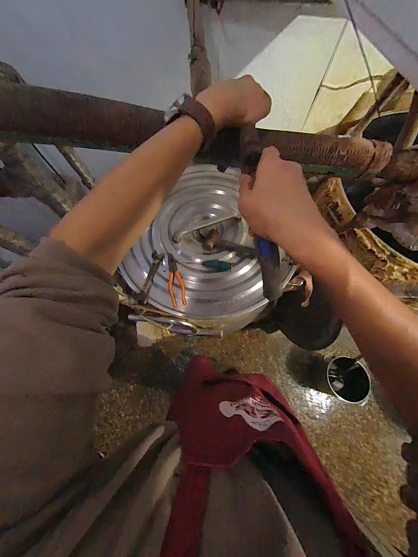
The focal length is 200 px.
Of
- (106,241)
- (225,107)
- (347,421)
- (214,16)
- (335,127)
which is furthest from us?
(347,421)

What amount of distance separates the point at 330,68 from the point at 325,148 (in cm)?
69.7

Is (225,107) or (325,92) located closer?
(225,107)

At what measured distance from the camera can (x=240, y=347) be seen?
174.7 centimetres

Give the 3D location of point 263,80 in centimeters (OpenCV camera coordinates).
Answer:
(19.6, -72.1, 73.3)

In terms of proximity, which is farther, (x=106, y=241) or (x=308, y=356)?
(x=308, y=356)

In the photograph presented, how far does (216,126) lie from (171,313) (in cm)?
57.1

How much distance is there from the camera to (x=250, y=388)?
19.32 inches

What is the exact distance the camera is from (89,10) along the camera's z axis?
0.572 metres

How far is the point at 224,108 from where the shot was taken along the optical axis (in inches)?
9.96

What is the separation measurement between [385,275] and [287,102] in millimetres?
770

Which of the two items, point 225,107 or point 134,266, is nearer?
point 225,107

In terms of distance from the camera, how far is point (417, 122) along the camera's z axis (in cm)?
44.9

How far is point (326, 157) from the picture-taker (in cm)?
34.8

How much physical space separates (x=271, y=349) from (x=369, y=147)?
1.591 m

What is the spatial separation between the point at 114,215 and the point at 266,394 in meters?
0.485

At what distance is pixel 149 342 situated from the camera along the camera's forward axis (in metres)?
1.204

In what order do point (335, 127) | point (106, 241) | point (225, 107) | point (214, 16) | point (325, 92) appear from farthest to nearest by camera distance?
point (335, 127) > point (325, 92) > point (214, 16) > point (225, 107) > point (106, 241)

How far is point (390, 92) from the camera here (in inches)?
20.98

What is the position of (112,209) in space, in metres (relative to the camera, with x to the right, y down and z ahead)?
(-0.100, -0.072, 0.210)

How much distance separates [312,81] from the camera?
758 millimetres

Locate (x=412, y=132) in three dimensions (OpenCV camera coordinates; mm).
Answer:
(466, -333, 461)

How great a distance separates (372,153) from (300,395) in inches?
71.01
